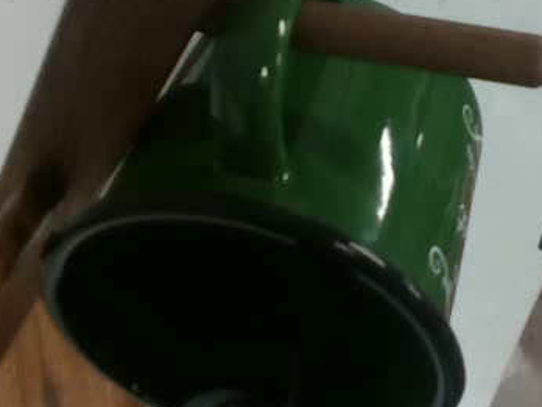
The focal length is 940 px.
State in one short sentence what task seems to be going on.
A mug appears to be being hung on or taken off a wooden rack.

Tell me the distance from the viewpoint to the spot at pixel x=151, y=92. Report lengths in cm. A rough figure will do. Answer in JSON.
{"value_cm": 19}

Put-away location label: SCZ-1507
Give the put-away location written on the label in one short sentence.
The put-away location is SCZ-1507.

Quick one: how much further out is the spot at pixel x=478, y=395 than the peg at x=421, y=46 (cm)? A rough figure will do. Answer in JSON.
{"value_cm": 33}

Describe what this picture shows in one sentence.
A shiny green mug with a dark rim and white decoration hangs by its handle from a wooden peg.

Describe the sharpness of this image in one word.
Blurry

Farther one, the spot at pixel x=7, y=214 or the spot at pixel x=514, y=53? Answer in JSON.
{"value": "spot at pixel x=7, y=214"}

